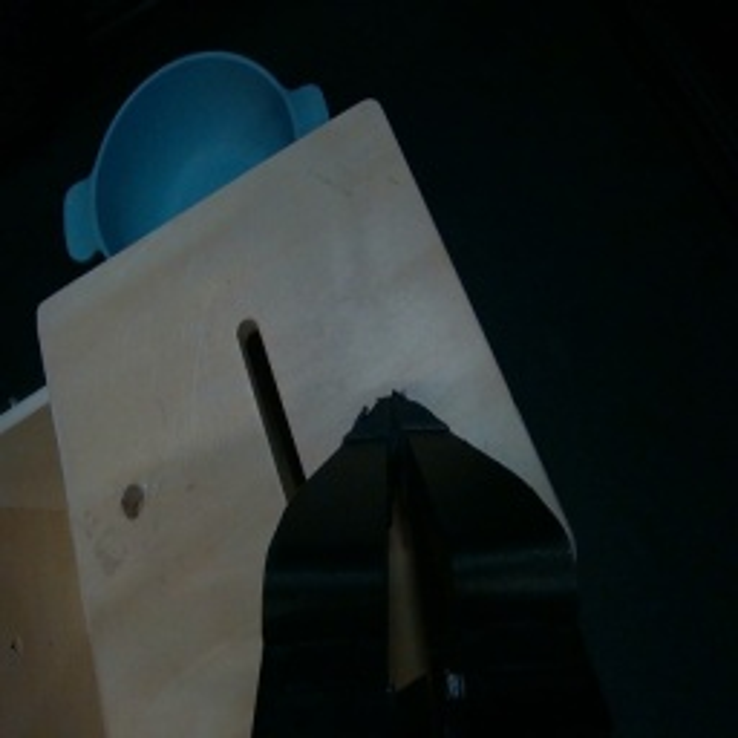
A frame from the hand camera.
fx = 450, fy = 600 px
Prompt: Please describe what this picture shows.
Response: A dark gripper with its jaws nearly closed is positioned over a pale wooden piece with a narrow slot, with a blue bowl partly visible behind it and another wooden surface at the left edge.

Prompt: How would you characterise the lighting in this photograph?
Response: Dim and underexposed

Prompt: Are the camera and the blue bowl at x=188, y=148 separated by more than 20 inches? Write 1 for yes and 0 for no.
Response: 0

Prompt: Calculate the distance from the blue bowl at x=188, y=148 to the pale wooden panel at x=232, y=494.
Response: Around 8 inches.

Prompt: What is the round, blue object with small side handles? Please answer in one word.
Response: Bowl

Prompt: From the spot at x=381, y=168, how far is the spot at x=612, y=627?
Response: Around 8 inches.

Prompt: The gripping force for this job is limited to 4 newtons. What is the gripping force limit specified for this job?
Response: The gripping force is limited to 4 newtons.

